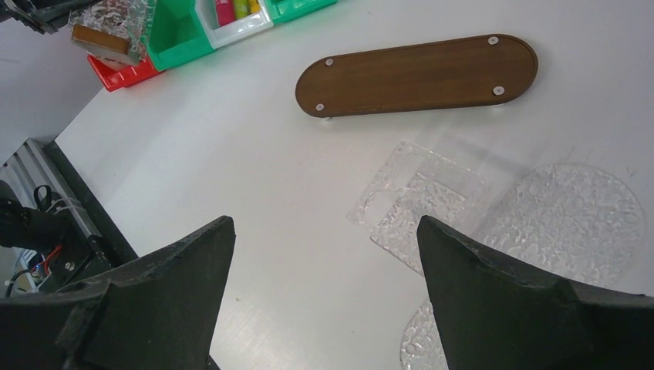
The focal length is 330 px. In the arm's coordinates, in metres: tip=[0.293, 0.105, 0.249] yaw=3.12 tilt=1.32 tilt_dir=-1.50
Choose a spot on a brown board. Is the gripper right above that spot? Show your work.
Brown board: at (473, 71)
Spot straight below the gripper: (405, 285)
Error right in the image ≈ 0.107 m
Error up in the image ≈ 0.242 m
Image right, in the arm's axes = (cos(yaw), sin(yaw)) = (cos(3.12), sin(3.12)) = (-1.000, 0.022)
Image up, in the arm's axes = (-sin(yaw), cos(yaw)) = (-0.022, -1.000)
Move = error right * image right + error up * image up = 0.107 * (-1.000, 0.022) + 0.242 * (-0.022, -1.000) = (-0.112, -0.240) m
New position = tip + move = (0.293, 0.105) + (-0.112, -0.240) = (0.181, -0.135) m
Distance to move = sqrt((-0.112)^2 + (-0.240)^2) = 0.265 m
Lined up (within 0.02 m)? 0.265 >= 0.02, so no
